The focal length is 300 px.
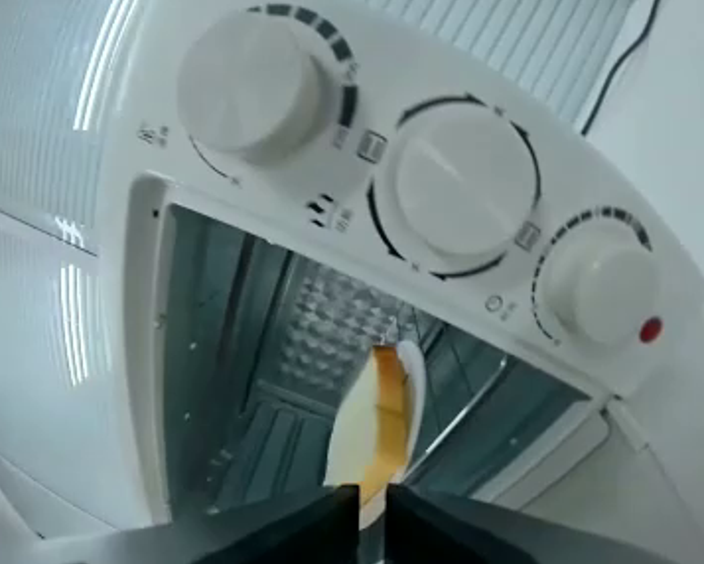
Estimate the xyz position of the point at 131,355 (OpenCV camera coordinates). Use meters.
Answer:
(-0.118, 0.035, 0.135)

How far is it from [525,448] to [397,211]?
0.18 m

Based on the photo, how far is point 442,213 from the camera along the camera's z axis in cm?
7.9

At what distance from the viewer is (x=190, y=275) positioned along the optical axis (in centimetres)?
15.9

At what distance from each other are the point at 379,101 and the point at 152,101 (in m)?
0.08

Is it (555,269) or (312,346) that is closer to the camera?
(555,269)

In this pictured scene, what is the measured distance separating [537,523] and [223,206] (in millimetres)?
140

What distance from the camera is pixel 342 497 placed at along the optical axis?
7.9 centimetres

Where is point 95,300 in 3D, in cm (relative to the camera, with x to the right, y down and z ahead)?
(-48.0, 1.5, 46.6)

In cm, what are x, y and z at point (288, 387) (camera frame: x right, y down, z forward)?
(-10.8, 17.4, 47.1)

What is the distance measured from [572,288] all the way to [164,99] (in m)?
0.15

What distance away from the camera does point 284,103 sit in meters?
0.07

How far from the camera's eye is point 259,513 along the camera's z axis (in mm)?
65

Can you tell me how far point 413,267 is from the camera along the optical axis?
4.01 inches

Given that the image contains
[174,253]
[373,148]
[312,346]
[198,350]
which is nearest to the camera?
[373,148]

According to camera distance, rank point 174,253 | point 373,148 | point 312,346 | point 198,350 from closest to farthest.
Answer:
point 373,148 → point 174,253 → point 198,350 → point 312,346

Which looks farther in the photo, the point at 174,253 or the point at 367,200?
the point at 174,253

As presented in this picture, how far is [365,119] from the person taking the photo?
88 mm

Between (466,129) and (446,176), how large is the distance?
0.045 feet

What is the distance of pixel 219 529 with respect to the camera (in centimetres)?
5.5

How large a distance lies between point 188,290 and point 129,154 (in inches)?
3.35

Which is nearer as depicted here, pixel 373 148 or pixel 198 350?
pixel 373 148

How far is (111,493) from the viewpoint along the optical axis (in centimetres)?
72.5
